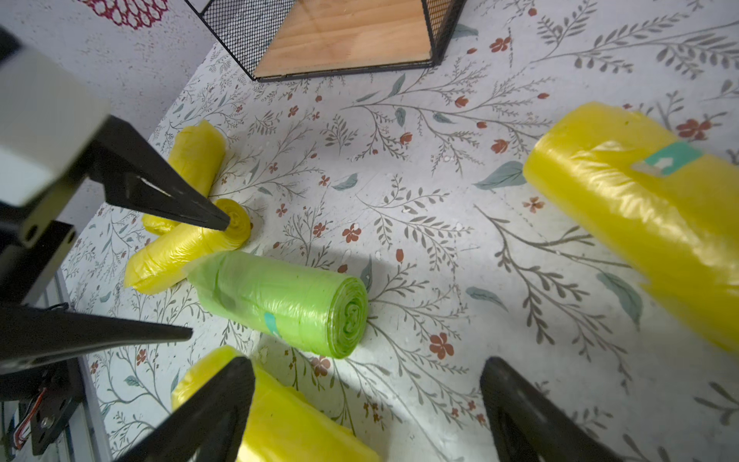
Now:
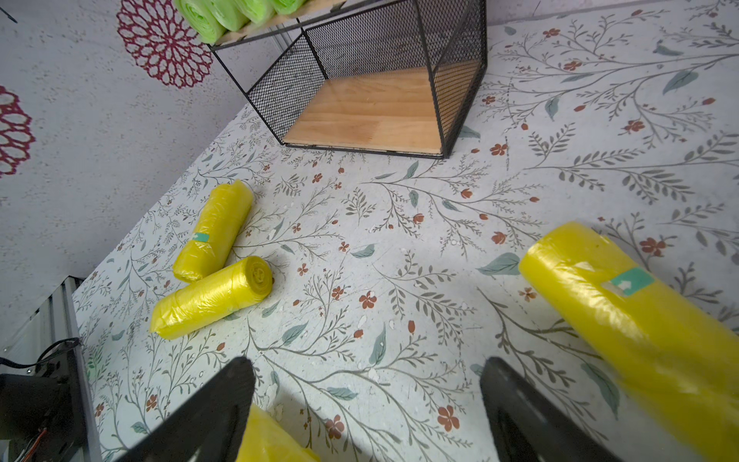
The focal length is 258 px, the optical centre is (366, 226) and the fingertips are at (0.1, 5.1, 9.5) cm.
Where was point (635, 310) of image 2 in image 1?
[677, 191]
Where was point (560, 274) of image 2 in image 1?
[576, 165]
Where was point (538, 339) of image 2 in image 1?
[546, 252]
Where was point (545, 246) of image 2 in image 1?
[557, 135]
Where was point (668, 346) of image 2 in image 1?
[720, 229]
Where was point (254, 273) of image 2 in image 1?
[227, 216]
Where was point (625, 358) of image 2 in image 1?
[657, 254]
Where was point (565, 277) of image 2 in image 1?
[582, 167]
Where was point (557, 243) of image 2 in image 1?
[572, 128]
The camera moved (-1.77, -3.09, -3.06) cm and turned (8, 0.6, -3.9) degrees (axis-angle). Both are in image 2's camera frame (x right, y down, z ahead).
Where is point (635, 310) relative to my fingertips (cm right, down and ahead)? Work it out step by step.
Same point in image 1: (677, 191)
Lens distortion: small, but non-square pixels can throw off triangulation
Depth by eye ≈ 13.5 cm
Right of the camera ≈ 14.1 cm
Down from the camera ≈ 4.1 cm
From the fingertips = (right, down, depth) - fingertips = (14.1, 4.1, 13.5) - (0.1, 5.1, 9.5) = (14.0, -1.0, 4.0) cm
Between the fingers? no
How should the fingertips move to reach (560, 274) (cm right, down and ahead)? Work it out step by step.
Same point in image 1: (576, 165)
Lens distortion: small, but non-square pixels can throw off triangulation
Depth by eye ≈ 16.2 cm
Right of the camera ≈ 12.2 cm
Down from the camera ≈ 2.8 cm
From the fingertips = (right, down, depth) - fingertips = (12.2, 2.8, 16.2) - (0.1, 5.1, 9.5) = (12.1, -2.3, 6.7) cm
Between the fingers? no
